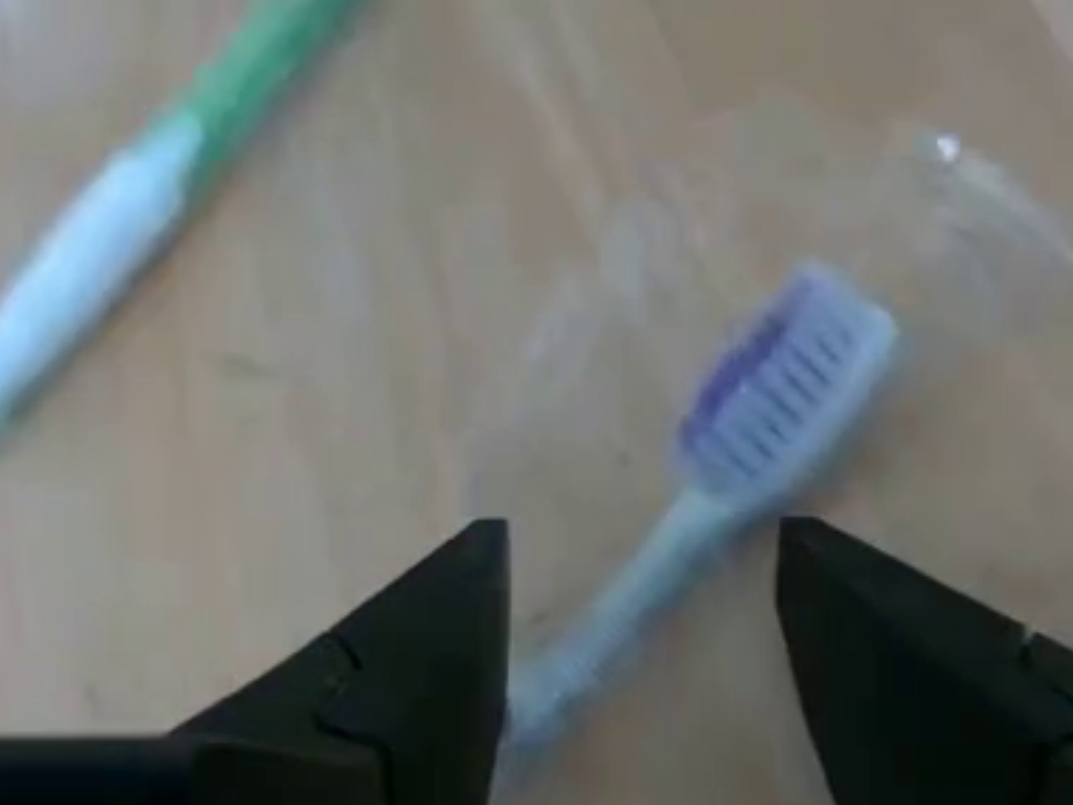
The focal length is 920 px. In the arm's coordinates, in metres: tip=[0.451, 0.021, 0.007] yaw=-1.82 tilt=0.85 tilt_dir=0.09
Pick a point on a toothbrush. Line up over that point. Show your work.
Toothbrush: at (117, 224)
Spot straight below the gripper: (652, 557)
Error right in the image ≈ -0.090 m
Error up in the image ≈ 0.064 m
Image right, in the arm's axes = (cos(yaw), sin(yaw)) = (cos(-1.82), sin(-1.82)) = (-0.247, -0.969)
Image up, in the arm's axes = (-sin(yaw), cos(yaw)) = (0.969, -0.247)
Move = error right * image right + error up * image up = -0.090 * (-0.247, -0.969) + 0.064 * (0.969, -0.247) = (0.084, 0.071) m
Goal = tip + move = (0.451, 0.021) + (0.084, 0.071) = (0.535, 0.092) m
Length of the move = sqrt(0.084^2 + 0.071^2) = 0.110 m
Lined up before the move (within 0.02 m)? 0.110 >= 0.02, so no
